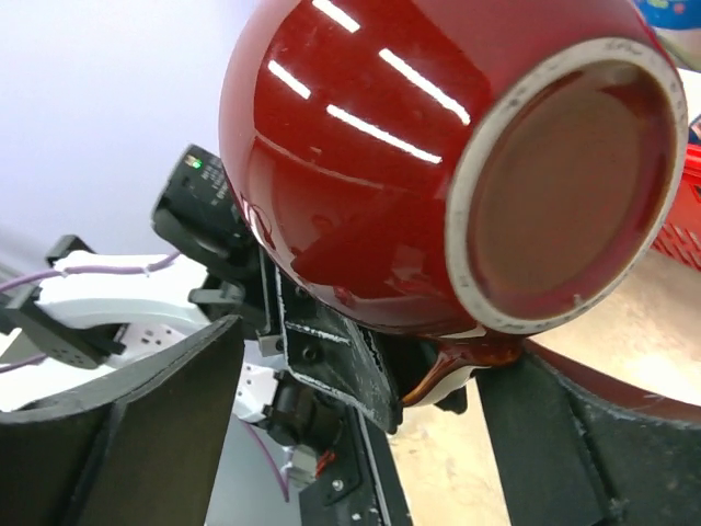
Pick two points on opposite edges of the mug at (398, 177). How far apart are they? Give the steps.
Real size ≈ 10.0 cm
Edge pixels: (228, 177), (679, 177)
Apparent size = 679 − 228 = 451 px
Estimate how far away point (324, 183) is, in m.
0.083
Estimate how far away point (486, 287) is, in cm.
8.0
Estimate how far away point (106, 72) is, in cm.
58.9
